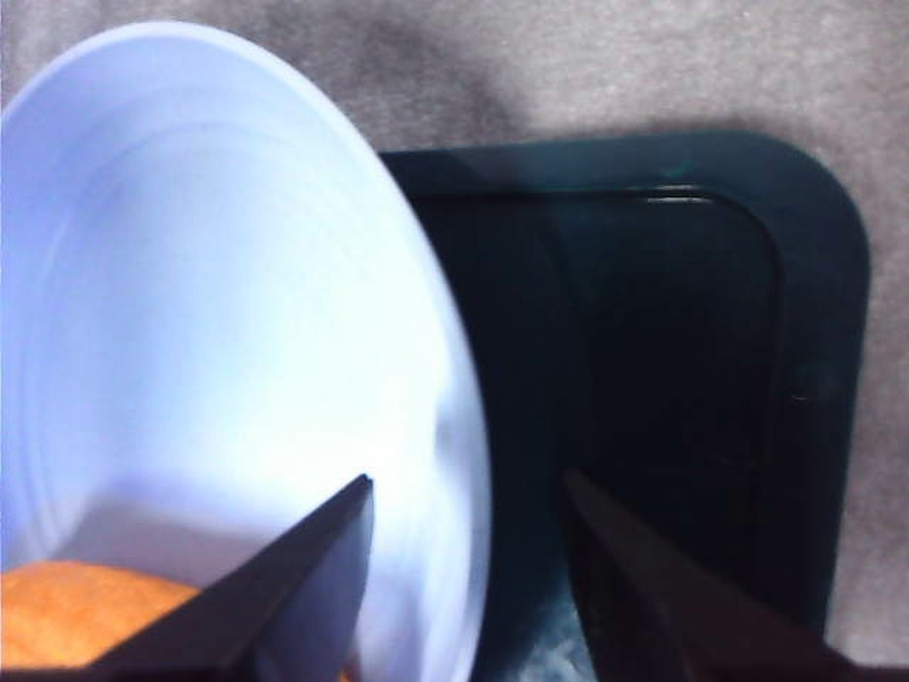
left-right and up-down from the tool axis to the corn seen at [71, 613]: left: 9.5 cm / down: 4.5 cm
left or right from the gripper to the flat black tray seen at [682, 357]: right
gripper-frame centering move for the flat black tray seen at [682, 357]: right: 3.9 cm / up: 2.6 cm
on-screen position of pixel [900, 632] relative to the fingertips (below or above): below
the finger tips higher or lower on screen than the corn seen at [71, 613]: higher
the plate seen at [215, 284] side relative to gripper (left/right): left
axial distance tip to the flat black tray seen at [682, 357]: 0.6 cm
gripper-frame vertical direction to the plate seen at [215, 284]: up
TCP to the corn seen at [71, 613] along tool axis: 1.6 cm
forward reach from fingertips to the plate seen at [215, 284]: 6.3 cm
